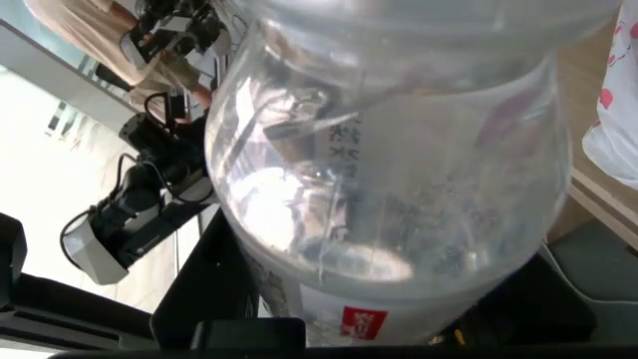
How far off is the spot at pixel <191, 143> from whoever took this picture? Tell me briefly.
Roughly 49.9 centimetres.
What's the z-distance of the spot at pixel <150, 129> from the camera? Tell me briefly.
The camera is 47.3 centimetres from the spot at pixel <150, 129>.
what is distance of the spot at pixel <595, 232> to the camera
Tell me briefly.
97.5 centimetres or so.
